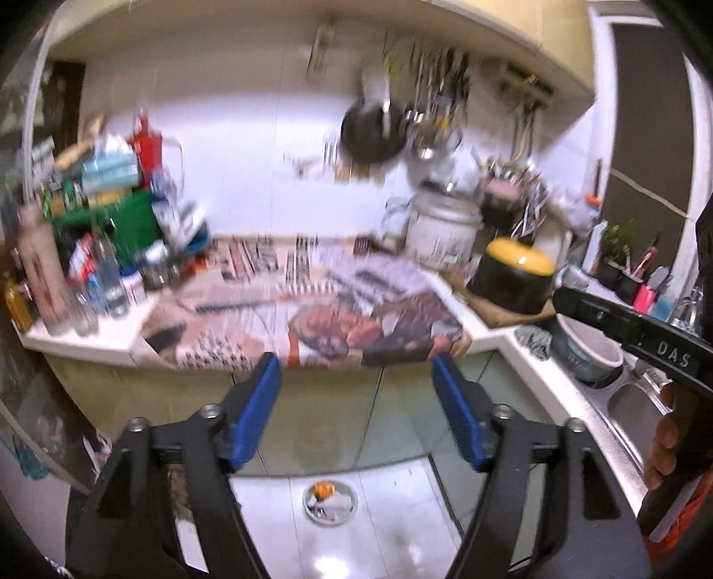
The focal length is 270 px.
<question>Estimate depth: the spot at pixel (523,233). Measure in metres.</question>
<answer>Roughly 0.918 meters.</answer>
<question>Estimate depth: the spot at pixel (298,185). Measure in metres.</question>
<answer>Roughly 0.892 meters.</answer>
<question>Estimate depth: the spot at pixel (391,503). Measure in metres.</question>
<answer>Roughly 0.838 meters.</answer>
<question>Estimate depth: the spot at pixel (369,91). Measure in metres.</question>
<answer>Roughly 0.702 meters.</answer>
